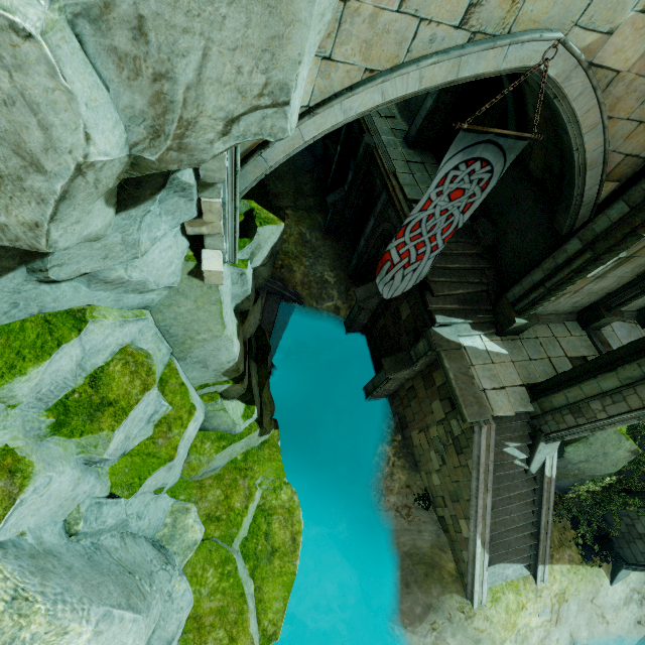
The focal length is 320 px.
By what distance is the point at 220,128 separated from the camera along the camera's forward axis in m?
2.68

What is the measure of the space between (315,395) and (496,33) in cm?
1258

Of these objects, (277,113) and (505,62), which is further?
(505,62)

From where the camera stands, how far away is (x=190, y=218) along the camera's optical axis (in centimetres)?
512

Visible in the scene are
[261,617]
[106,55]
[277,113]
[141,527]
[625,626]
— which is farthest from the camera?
[625,626]

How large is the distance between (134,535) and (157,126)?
7388 mm

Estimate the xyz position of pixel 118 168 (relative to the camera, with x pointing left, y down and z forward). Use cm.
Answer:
(177, -134, 280)

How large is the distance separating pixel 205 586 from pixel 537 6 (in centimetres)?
1221

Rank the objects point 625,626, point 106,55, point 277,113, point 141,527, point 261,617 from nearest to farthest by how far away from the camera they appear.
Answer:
point 106,55
point 277,113
point 141,527
point 261,617
point 625,626

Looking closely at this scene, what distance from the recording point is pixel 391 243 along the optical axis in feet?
26.8

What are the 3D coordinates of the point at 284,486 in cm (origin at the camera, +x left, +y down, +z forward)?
(113, 488, 960)

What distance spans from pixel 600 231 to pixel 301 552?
13.3 metres

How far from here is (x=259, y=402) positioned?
9734 mm

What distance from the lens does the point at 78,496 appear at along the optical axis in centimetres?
478

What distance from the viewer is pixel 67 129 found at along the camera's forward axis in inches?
85.4

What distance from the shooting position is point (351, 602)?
432 inches

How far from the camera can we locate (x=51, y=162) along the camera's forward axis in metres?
2.31

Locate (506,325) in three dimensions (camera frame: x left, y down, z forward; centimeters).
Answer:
(-608, 8, 1066)

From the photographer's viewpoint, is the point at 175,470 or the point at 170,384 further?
the point at 175,470

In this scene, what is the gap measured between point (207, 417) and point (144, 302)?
3907 mm

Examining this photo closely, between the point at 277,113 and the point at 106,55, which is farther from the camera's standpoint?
the point at 277,113

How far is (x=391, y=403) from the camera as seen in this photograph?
14.2 m

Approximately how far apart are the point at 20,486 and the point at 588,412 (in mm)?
11602
